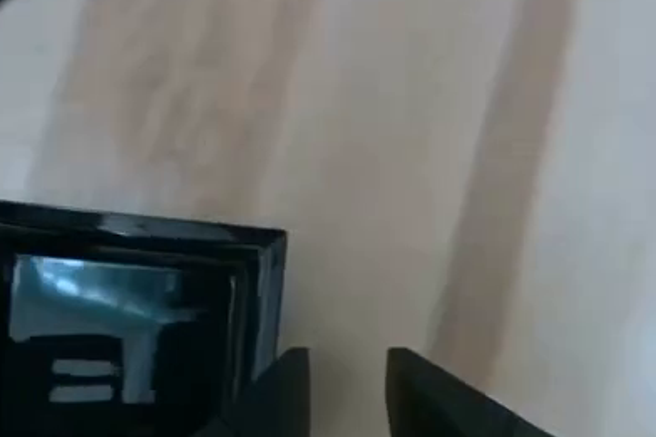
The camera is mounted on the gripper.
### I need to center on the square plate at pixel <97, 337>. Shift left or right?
Left, I think.

